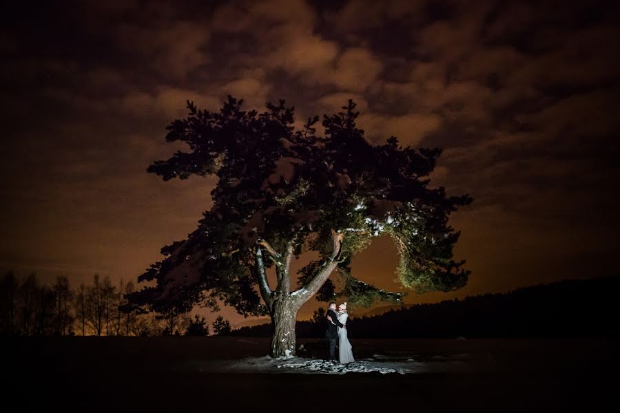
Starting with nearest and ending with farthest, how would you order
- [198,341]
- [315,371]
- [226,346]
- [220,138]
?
[315,371], [220,138], [226,346], [198,341]

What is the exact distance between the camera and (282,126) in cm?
2614

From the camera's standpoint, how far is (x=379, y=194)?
2478 cm

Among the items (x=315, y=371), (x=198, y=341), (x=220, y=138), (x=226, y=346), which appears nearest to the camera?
(x=315, y=371)

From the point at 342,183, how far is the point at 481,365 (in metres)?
10.5

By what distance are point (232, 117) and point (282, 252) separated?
758cm

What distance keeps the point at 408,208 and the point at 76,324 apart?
6979 cm

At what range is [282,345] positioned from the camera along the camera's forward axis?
26094mm

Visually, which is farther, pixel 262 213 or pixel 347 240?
pixel 347 240

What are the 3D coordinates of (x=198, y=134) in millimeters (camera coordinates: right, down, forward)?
(-5590, -3617, 25703)

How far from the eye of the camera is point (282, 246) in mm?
26844

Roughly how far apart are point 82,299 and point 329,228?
66.6m

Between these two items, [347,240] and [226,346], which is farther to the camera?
[226,346]

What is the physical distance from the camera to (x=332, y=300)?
29922 mm

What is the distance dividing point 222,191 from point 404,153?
9320mm

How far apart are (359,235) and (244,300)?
25.7 feet

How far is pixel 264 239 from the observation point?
81.8 feet

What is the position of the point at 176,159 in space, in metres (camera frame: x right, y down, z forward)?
(-6.77, -2.40, 25.98)

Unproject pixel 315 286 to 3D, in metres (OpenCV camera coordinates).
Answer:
(0.31, 4.23, 26.97)

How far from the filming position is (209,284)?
26.6 m

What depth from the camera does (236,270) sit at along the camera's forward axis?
2727cm

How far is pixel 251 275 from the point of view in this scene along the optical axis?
29578 mm

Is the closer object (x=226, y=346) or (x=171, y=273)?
(x=171, y=273)
